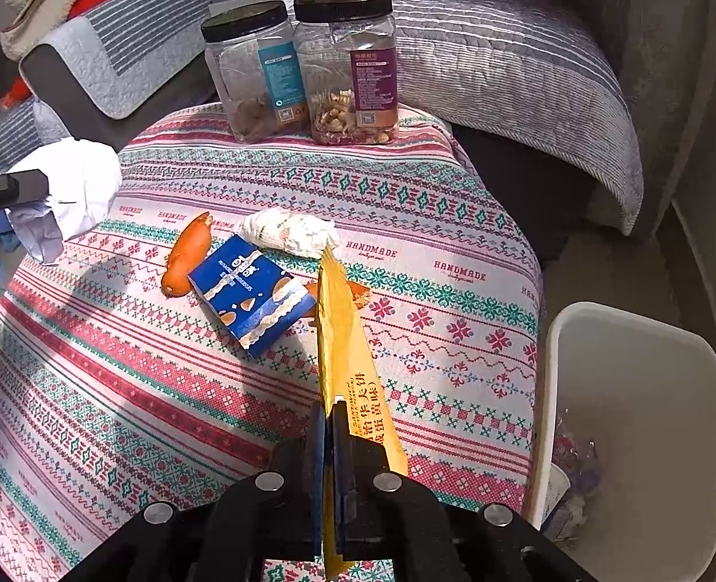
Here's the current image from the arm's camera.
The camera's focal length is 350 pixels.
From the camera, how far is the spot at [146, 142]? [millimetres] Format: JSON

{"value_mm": 426}

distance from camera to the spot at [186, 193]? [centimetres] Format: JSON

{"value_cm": 33.7}

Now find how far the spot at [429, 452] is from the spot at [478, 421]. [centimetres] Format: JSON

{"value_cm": 3.7}

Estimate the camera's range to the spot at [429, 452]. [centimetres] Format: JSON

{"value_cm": 19.6}

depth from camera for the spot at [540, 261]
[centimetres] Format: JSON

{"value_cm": 55.8}

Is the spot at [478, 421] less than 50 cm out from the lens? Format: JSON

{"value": true}

